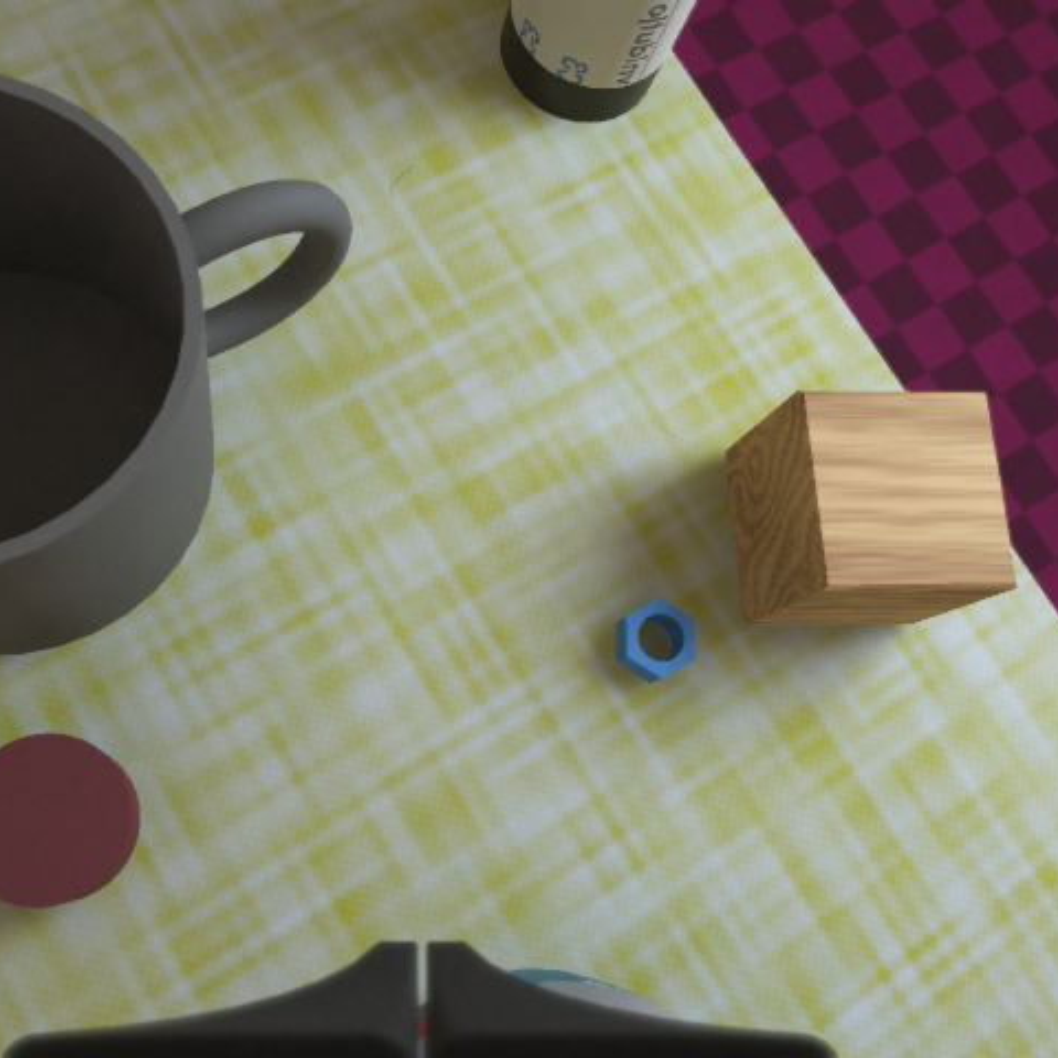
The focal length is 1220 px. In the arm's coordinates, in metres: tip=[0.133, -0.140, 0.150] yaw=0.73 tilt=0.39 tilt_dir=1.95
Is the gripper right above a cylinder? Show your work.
Cylinder: pixel (47, 821)
Going straight down, the gripper lands at: (331, 934)
Error right in the image ≈ -0.056 m
Error up in the image ≈ 0.022 m
Image right, in the arm's axes = (cos(yaw), sin(yaw)) = (cos(0.73), sin(0.73)) = (0.745, 0.667)
Image up, in the arm's axes = (-sin(yaw), cos(yaw)) = (-0.667, 0.745)
Move = error right × image right + error up × image up = -0.056 × (0.745, 0.667) + 0.022 × (-0.667, 0.745) = (-0.056, -0.021) m
New position = tip + move = (0.133, -0.140) + (-0.056, -0.021) = (0.077, -0.161) m
Length of the move = √((-0.056)² + (-0.021)²) = 0.060 m
Lined up (within 0.02 m)? 0.060 ≥ 0.02, so no
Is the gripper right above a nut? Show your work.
Nut: pixel (675, 629)
Going straight down, the gripper lands at: (331, 934)
Error right in the image ≈ 0.077 m
Error up in the image ≈ 0.067 m
Image right, in the arm's axes = (cos(yaw), sin(yaw)) = (cos(0.73), sin(0.73)) = (0.745, 0.667)
Image up, in the arm's axes = (-sin(yaw), cos(yaw)) = (-0.667, 0.745)
Move = error right × image right + error up × image up = 0.077 × (0.745, 0.667) + 0.067 × (-0.667, 0.745) = (0.013, 0.101) m
New position = tip + move = (0.133, -0.140) + (0.013, 0.101) = (0.146, -0.039) m
Length of the move = √(0.013² + 0.101²) = 0.102 m
Lined up (within 0.02 m)? 0.102 ≥ 0.02, so no
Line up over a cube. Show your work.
Cube: pixel (867, 510)
Going straight down, the gripper lands at: (331, 934)
Error right in the image ≈ 0.106 m
Error up in the image ≈ 0.085 m
Image right, in the arm's axes = (cos(yaw), sin(yaw)) = (cos(0.73), sin(0.73)) = (0.745, 0.667)
Image up, in the arm's axes = (-sin(yaw), cos(yaw)) = (-0.667, 0.745)
Move = error right × image right + error up × image up = 0.106 × (0.745, 0.667) + 0.085 × (-0.667, 0.745) = (0.022, 0.134) m
New position = tip + move = (0.133, -0.140) + (0.022, 0.134) = (0.155, -0.006) m
Length of the move = √(0.022² + 0.134²) = 0.136 m
Already lined up (within 0.02 m)? 0.136 ≥ 0.02, so no
